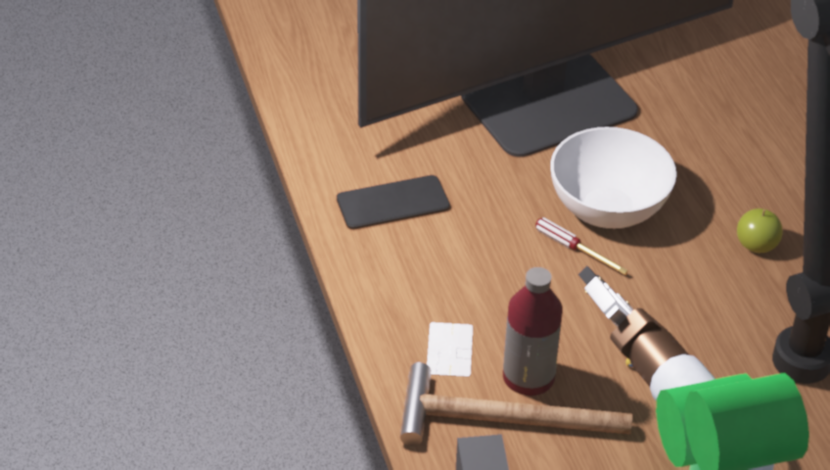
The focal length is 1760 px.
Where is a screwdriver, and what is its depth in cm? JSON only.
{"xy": [572, 242], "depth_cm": 233.5}
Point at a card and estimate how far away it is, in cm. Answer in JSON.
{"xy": [449, 349], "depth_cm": 221.5}
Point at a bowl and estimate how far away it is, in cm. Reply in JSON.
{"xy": [612, 176], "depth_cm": 243.5}
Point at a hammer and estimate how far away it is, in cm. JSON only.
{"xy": [495, 411], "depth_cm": 211.6}
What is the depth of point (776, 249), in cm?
235.5
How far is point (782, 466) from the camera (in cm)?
209.4
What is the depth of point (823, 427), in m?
2.138
